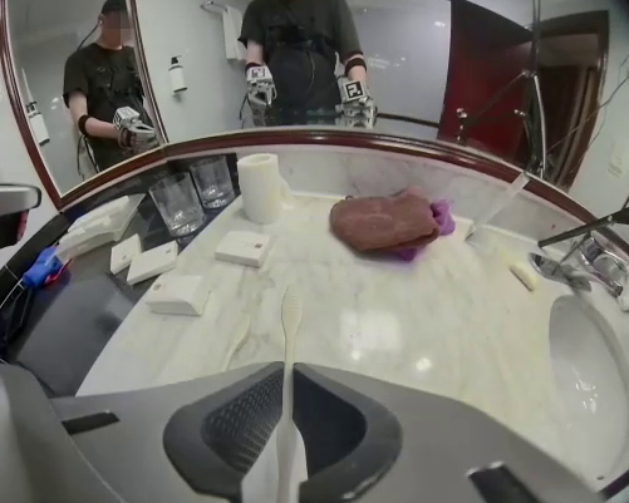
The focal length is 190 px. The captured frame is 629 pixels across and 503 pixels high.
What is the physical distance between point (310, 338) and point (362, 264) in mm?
123

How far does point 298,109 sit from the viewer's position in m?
0.802

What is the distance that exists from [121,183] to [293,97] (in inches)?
31.52

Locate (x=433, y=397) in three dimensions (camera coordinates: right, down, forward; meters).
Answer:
(0.048, 0.054, 0.055)

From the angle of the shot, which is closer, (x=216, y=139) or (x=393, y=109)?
(x=216, y=139)

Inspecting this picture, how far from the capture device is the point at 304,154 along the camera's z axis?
34.7 centimetres

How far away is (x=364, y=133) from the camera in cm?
30.8

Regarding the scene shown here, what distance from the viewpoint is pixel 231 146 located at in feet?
1.166

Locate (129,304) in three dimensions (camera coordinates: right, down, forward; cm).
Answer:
(-25.1, 6.9, 18.2)

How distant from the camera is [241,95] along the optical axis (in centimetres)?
104.3

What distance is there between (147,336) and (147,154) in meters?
0.484

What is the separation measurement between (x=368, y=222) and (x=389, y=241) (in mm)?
51

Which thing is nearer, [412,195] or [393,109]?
[412,195]

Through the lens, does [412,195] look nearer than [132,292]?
No

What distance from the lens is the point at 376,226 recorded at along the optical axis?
262 mm

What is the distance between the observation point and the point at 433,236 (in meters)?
0.214

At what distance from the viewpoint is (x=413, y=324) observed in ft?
0.615
